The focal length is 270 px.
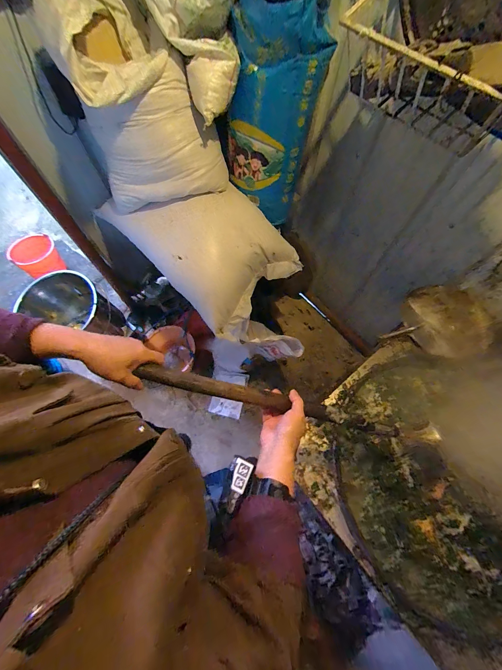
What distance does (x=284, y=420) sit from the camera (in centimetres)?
46.4

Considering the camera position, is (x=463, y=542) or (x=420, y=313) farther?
(x=420, y=313)

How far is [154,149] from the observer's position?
72.5 centimetres

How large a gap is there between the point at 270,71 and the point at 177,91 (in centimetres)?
24.7

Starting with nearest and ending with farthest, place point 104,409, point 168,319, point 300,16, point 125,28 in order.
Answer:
point 104,409 → point 300,16 → point 125,28 → point 168,319

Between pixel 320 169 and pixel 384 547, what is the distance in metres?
1.135

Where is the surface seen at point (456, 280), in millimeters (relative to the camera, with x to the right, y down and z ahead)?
(636, -178, 865)

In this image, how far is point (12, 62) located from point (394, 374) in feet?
4.193

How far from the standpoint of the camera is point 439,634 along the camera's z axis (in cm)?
60.2

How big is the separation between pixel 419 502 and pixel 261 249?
2.547 feet

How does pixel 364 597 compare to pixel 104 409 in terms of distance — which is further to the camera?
pixel 364 597

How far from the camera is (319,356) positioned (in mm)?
1497

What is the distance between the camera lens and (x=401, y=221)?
919mm

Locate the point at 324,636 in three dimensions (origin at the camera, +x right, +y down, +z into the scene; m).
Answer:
(0.253, 1.047, 1.050)

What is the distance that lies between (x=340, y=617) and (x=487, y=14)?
1.665m

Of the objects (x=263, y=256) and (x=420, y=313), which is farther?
(x=263, y=256)

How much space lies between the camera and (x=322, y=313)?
1562 millimetres

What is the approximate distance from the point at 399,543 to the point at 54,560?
0.683m

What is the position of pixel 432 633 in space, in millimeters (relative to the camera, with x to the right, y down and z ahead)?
(360, 589, 606)

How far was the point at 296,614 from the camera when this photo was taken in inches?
12.33

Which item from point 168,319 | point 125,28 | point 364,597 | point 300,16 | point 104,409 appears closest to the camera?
point 104,409

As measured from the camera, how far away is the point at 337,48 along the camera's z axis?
68.0cm

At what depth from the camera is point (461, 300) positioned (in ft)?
2.591
